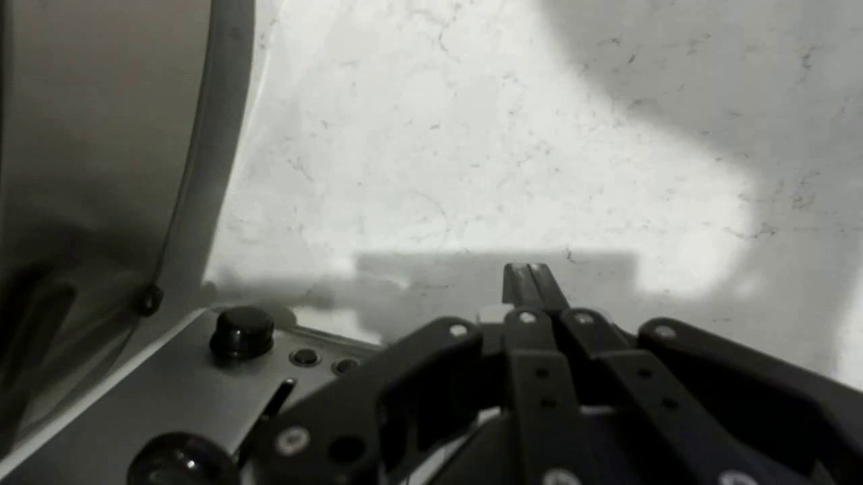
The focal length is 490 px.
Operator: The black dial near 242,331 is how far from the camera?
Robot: Depth: 0.237 m.
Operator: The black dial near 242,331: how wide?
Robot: 0.029 m, roughly.
